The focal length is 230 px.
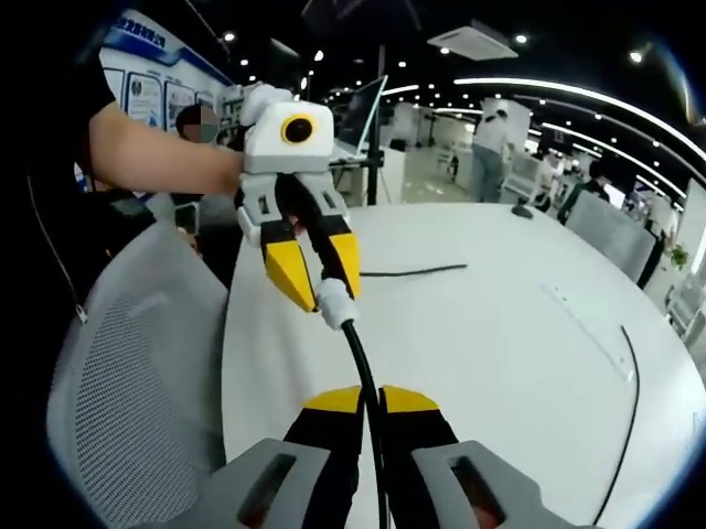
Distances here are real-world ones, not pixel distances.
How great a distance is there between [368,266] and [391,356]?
7.53 inches

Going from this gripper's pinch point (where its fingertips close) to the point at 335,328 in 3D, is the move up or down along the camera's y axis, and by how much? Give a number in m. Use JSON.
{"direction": "up", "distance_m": 0.030}

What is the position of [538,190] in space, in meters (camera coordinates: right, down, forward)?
(2.233, -1.055, 2.187)

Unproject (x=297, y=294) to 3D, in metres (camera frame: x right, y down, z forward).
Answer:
(-0.039, 0.013, 0.136)

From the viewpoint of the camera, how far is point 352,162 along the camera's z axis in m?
0.583

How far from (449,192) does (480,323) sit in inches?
154.05

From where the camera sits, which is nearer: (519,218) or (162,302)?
(162,302)

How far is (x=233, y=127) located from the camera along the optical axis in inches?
124.08

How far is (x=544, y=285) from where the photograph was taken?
1.261ft

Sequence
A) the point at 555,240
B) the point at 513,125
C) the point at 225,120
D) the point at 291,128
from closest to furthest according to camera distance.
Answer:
1. the point at 291,128
2. the point at 555,240
3. the point at 225,120
4. the point at 513,125

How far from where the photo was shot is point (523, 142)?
4.095m

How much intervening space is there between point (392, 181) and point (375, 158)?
1.430m

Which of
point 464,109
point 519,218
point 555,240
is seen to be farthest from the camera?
point 464,109

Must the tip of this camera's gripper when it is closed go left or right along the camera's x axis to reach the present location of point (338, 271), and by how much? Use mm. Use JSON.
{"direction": "left", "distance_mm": 20}

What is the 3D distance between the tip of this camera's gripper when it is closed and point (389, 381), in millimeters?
129

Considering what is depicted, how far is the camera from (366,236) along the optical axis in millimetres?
512

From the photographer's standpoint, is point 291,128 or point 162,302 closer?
point 291,128

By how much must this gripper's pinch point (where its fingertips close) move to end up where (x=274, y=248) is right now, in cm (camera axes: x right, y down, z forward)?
(-6.0, -7.8, 1.5)

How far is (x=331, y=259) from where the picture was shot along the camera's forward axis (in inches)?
6.47

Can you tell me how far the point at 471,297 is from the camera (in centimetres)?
35.7

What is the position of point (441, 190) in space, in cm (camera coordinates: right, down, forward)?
(140.0, -146.5, 375.1)

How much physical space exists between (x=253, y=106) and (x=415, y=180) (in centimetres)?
447.5

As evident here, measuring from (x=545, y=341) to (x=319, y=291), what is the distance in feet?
1.156

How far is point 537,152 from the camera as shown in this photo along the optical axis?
2.100 meters

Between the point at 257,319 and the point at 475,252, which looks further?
the point at 475,252

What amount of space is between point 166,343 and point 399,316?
0.308 m

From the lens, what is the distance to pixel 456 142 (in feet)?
15.329
